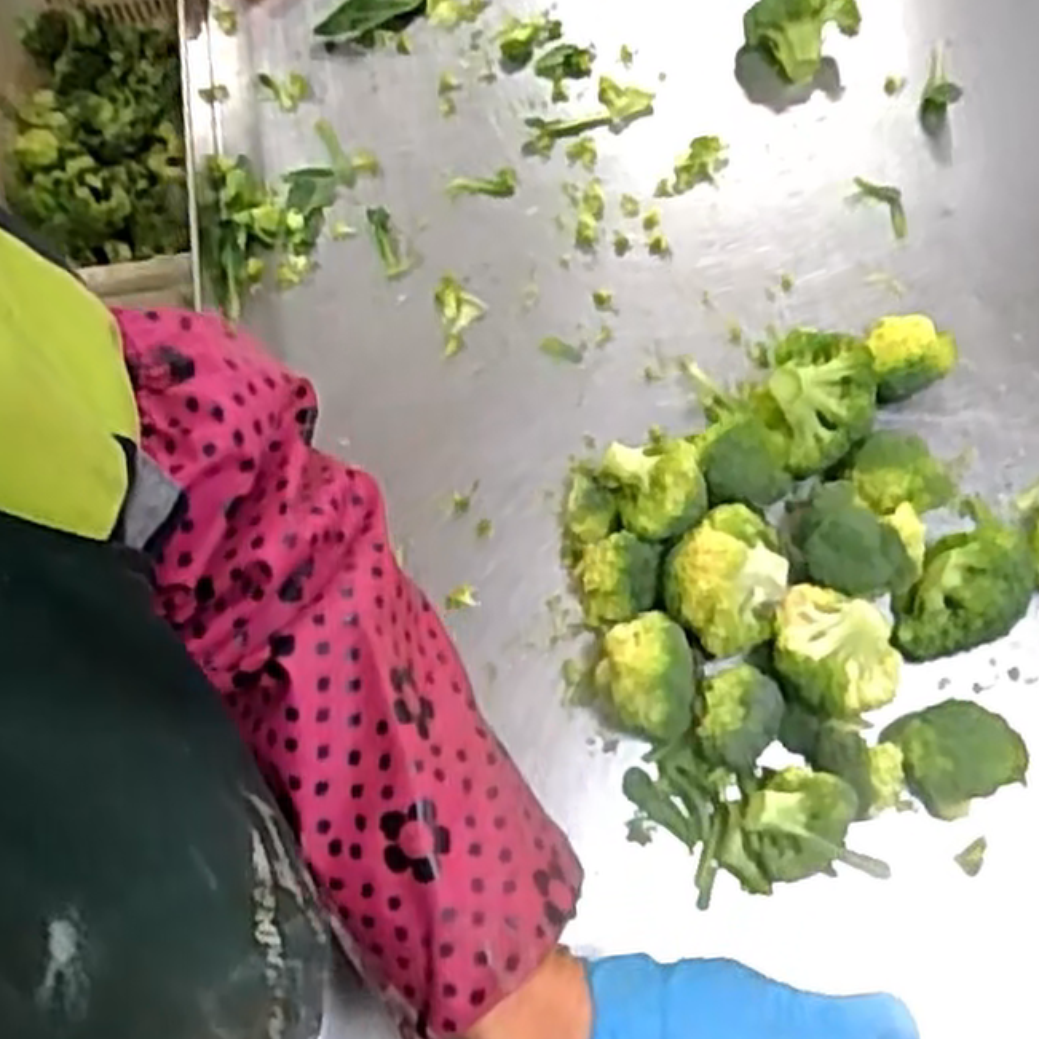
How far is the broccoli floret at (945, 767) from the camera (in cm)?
50.4
